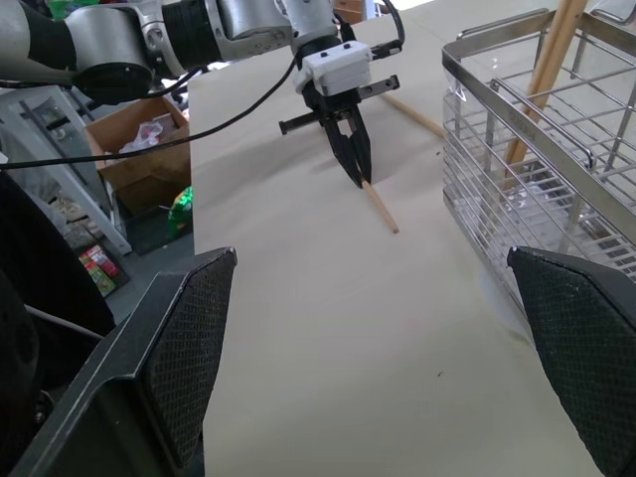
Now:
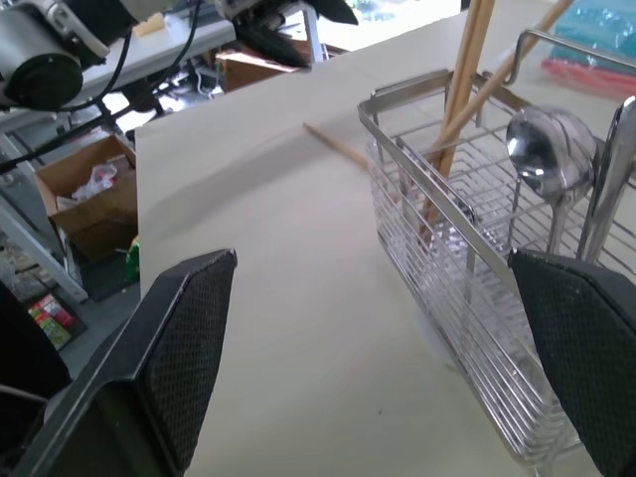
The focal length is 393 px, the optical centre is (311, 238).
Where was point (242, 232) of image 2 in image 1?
[297, 186]
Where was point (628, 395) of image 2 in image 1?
on the gripper
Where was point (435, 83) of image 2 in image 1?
[530, 26]
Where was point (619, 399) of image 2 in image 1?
on the gripper
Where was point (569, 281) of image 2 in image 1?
on the gripper
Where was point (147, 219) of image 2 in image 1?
[200, 169]
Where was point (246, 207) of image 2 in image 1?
[301, 162]
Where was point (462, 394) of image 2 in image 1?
[532, 364]
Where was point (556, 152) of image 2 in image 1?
out of view
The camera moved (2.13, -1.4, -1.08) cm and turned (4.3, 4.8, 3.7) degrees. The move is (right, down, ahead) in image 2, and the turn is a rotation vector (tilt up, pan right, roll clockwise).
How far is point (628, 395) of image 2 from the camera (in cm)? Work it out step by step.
In image 1: it moves with the camera, so can't triangulate
Depth ≈ 6.2 cm
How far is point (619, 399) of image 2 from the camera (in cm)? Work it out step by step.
In image 1: it moves with the camera, so can't triangulate
Depth ≈ 6.4 cm
